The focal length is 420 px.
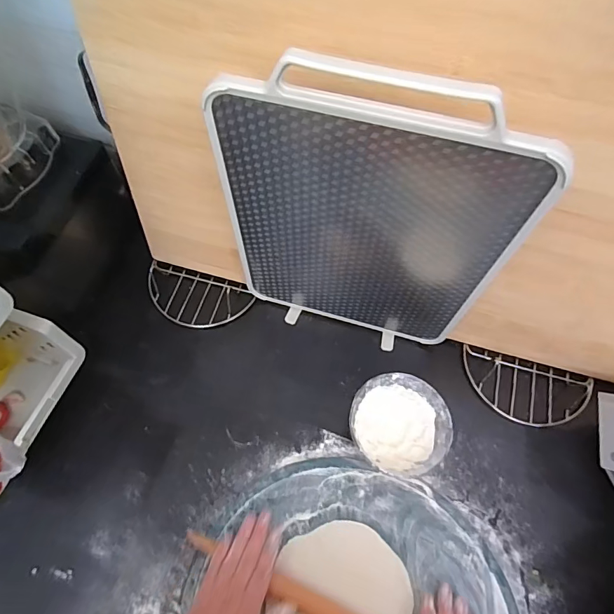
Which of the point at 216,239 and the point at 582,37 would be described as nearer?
the point at 582,37

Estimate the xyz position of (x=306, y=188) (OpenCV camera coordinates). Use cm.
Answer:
(0.0, -11.0, 38.7)

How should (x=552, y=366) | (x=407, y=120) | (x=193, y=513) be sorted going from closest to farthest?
(x=407, y=120)
(x=193, y=513)
(x=552, y=366)

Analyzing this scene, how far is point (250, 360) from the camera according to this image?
0.589 meters

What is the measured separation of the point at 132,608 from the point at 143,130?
0.536 meters

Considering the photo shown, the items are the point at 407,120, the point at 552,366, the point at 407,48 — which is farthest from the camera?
the point at 552,366

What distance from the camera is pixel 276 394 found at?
22.37 inches

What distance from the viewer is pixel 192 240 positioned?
1.961ft

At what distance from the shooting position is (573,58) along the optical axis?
0.309 metres

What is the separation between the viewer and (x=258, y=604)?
42.3cm

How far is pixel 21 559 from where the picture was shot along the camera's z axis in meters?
0.487

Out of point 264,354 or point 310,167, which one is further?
point 264,354

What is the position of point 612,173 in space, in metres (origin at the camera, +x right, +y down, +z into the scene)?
(0.264, -0.115, 0.359)

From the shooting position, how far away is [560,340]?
0.545m

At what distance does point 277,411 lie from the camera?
1.831ft

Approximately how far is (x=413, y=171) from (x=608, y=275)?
0.276 m

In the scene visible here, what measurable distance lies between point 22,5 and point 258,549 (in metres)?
0.624

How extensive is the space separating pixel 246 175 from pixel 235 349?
0.915ft

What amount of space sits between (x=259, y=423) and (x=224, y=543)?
14.5 centimetres

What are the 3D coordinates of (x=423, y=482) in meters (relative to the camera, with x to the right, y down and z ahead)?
(0.143, 0.217, 0.513)

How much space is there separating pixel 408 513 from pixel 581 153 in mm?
419

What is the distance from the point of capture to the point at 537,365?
0.589m

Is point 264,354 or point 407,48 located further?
point 264,354
